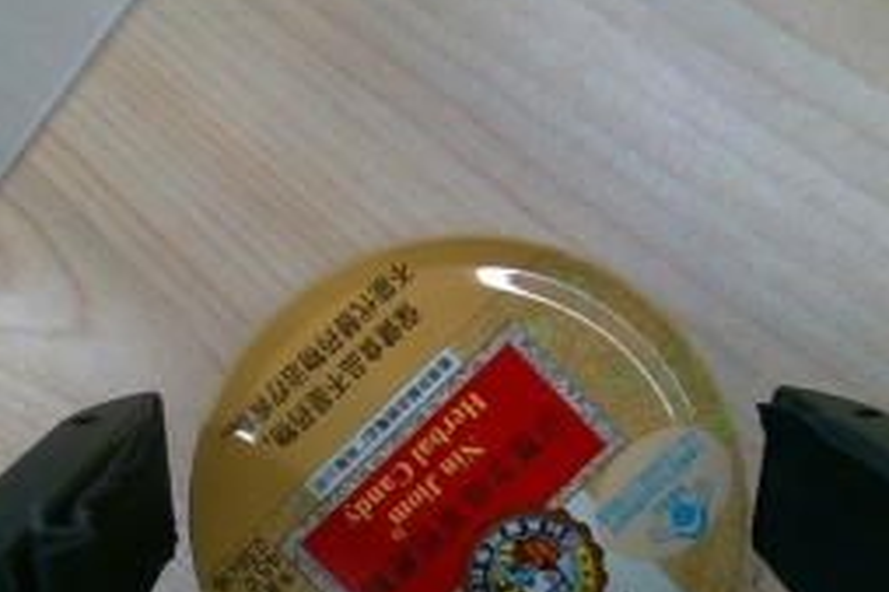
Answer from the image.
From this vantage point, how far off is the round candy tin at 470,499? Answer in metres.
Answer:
0.093 m
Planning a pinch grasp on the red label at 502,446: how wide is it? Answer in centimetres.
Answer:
1.5 cm
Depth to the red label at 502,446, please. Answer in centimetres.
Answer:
9.3 cm
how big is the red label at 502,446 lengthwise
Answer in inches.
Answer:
1.4 in
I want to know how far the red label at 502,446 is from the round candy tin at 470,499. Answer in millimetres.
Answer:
8 mm
